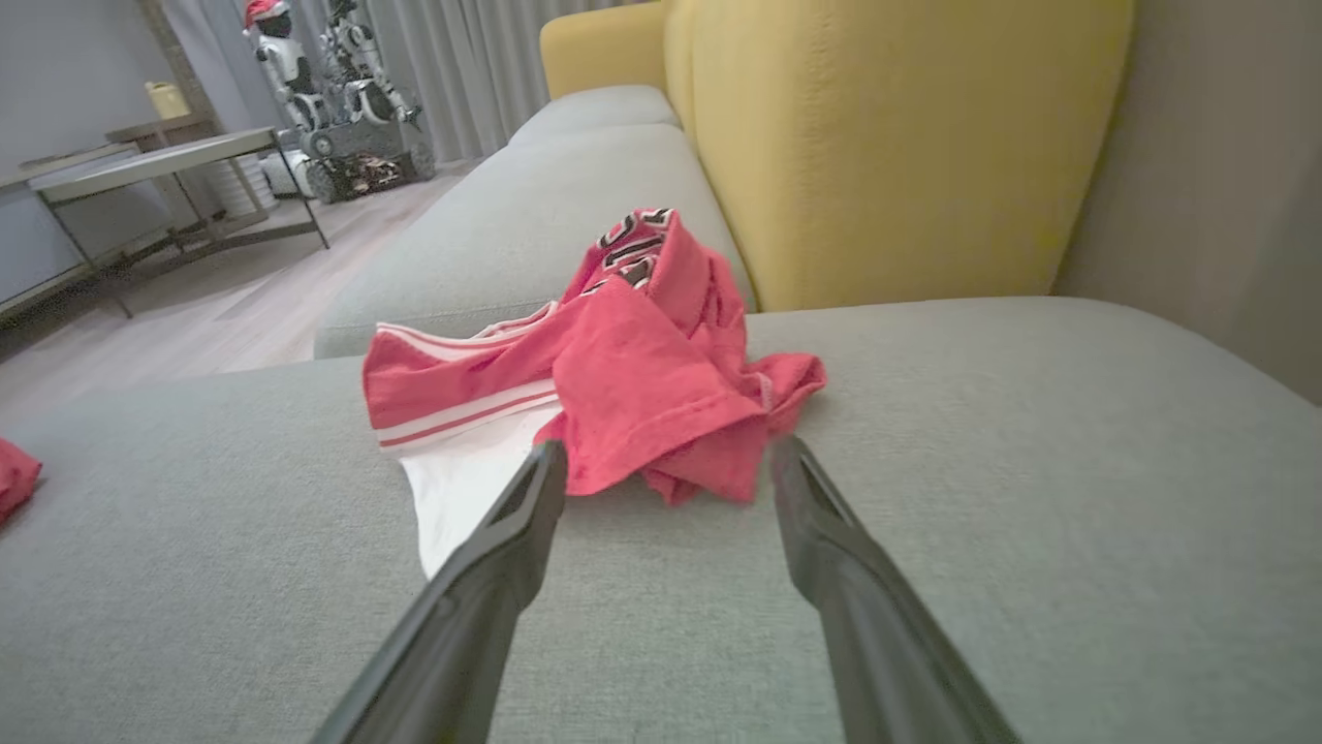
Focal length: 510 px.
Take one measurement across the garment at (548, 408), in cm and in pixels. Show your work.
Physical size: about 21.1 cm
Endpoints: (403, 463), (744, 336)
Apparent size = sqrt((744 - 403)^2 + (463 - 336)^2) = 364 px
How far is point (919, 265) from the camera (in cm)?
51.2
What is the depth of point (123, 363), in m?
1.434
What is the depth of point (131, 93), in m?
2.358
